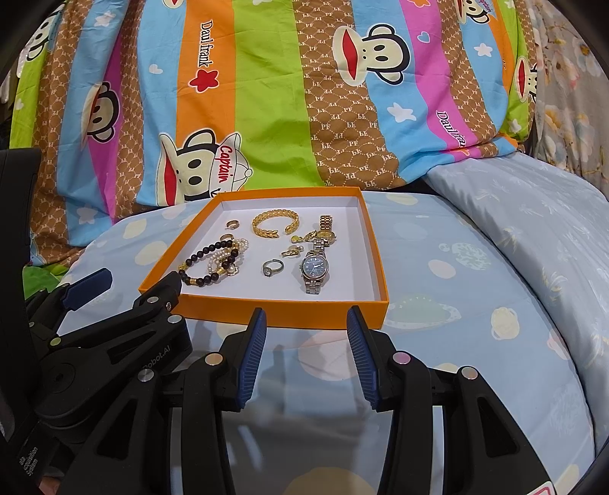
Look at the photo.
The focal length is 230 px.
**Which sits further from the lens, the spot at x=220, y=329 or the spot at x=343, y=423?
[A] the spot at x=220, y=329
[B] the spot at x=343, y=423**
[A]

**Estimate the camera's range to the spot at x=357, y=115.
[A] 26.8 cm
[B] 60.3 cm
[C] 40.2 cm
[D] 17.9 cm**
[C]

**I'm trying to figure out if the spot at x=158, y=241 or the spot at x=455, y=316 is closer to the camera. Which?
[A] the spot at x=455, y=316
[B] the spot at x=158, y=241**
[A]

